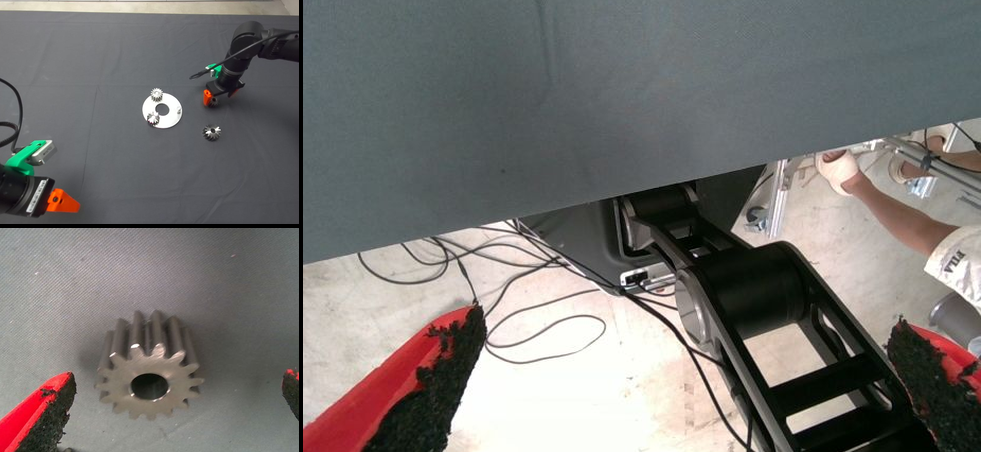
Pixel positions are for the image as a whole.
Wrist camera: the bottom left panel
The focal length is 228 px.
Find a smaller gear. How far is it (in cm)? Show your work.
Location: (149, 365)
Opposite edges: (97, 380), (194, 350)
Apparent size = sqrt((194 - 97)^2 + (380 - 350)^2) = 102 px
Physical size: about 3.9 cm
Depth = focal length * physical size / apparent size = 228 * 3.9 / 102 = 8.7 cm
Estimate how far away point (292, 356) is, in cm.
11.6
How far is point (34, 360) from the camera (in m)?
0.107
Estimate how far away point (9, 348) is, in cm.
10.3
